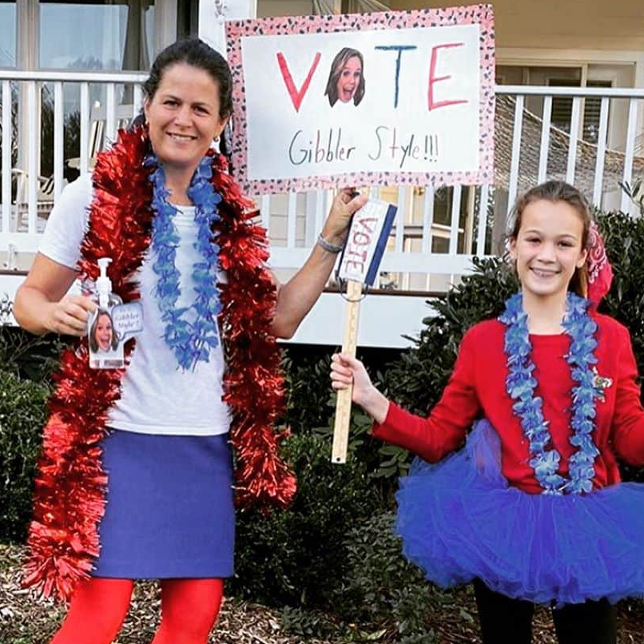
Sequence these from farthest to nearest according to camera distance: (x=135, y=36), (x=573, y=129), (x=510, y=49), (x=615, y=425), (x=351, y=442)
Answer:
1. (x=510, y=49)
2. (x=135, y=36)
3. (x=573, y=129)
4. (x=351, y=442)
5. (x=615, y=425)

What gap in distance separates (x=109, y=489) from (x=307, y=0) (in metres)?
5.23

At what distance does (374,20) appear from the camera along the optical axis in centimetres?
216

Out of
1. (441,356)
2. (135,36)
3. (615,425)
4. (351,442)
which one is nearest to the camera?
(615,425)

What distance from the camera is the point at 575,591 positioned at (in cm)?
182

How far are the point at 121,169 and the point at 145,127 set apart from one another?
140 mm

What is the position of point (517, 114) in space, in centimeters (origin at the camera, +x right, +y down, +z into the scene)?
(108, -114, 472)

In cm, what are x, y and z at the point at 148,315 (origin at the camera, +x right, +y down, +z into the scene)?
(-38, -1, 192)

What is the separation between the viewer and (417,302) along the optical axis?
4762 mm

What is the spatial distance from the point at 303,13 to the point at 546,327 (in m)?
5.02

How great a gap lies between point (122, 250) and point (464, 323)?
1660 mm

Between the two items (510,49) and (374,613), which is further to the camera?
(510,49)

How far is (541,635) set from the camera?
10.8 ft

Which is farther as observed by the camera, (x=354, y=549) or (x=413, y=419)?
(x=354, y=549)

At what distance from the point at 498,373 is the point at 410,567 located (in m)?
1.25

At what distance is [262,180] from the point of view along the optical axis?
2221 mm

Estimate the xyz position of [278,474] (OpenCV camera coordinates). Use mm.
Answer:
(-104, 366, 2080)

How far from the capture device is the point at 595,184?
4.79 meters

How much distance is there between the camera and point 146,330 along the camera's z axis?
192 cm

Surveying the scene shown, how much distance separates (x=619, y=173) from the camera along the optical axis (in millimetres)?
5749

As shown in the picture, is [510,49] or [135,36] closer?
[135,36]

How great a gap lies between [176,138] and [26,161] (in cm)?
458

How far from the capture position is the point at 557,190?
2.00 m
